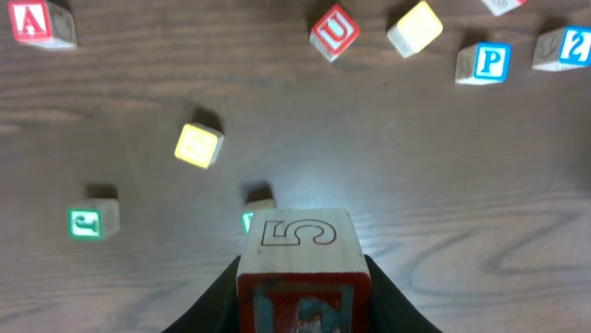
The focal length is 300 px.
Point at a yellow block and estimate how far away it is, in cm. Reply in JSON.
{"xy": [199, 140], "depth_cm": 25.8}
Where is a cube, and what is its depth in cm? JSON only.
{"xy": [417, 29], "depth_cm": 24.5}
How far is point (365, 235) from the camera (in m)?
0.309
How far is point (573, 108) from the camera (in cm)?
29.2
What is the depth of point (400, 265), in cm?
31.5
